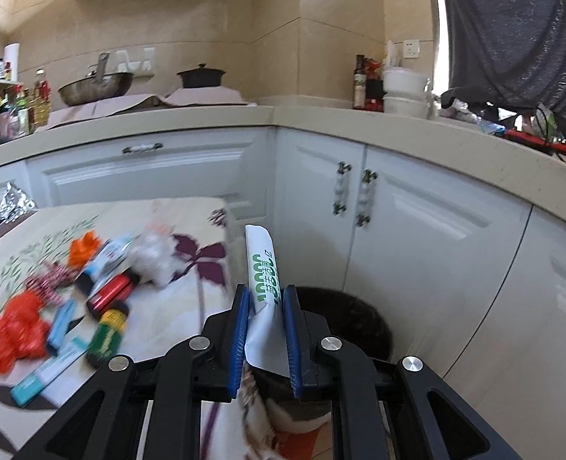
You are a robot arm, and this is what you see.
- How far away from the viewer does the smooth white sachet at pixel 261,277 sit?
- 130 millimeters
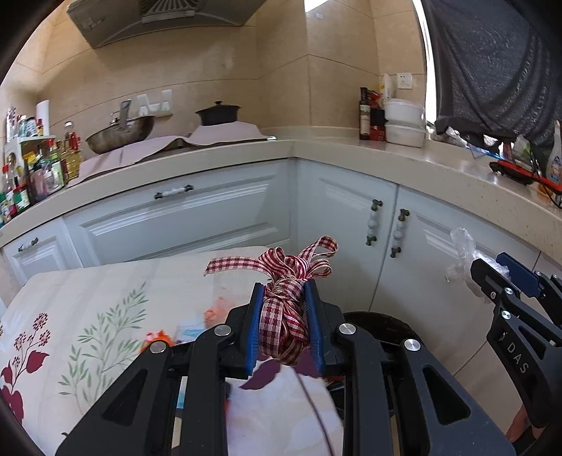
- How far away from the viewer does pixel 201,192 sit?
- 601 millimeters
